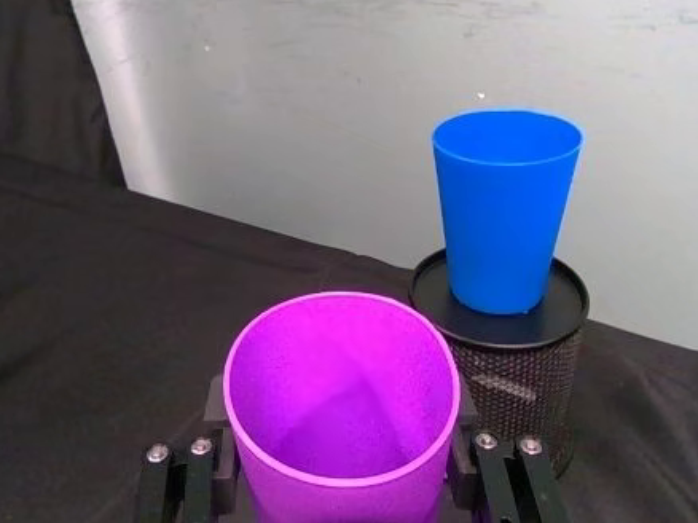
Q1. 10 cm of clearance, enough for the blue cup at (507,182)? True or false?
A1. True.

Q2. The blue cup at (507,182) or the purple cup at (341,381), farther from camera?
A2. The blue cup.

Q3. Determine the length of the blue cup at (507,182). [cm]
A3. 9.5 cm.

